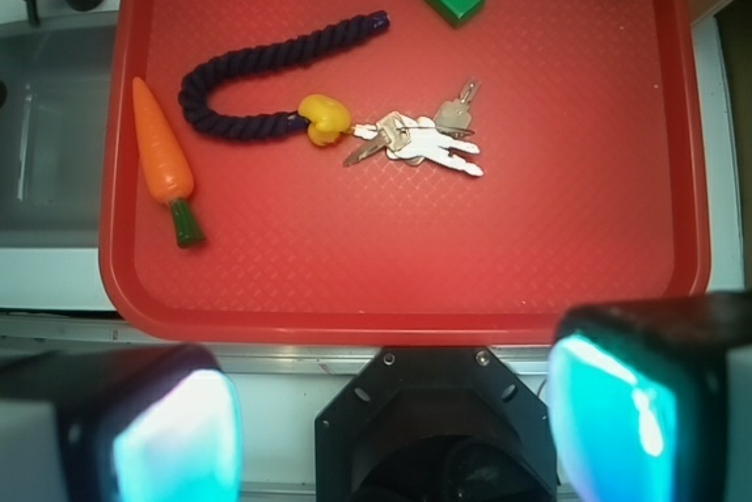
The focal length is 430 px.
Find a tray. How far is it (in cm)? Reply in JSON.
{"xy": [588, 251], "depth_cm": 29.8}
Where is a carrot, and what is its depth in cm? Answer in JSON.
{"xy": [164, 154], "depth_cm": 28.5}
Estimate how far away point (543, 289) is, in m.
0.295
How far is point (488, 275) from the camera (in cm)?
29.5
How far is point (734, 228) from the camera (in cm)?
31.1
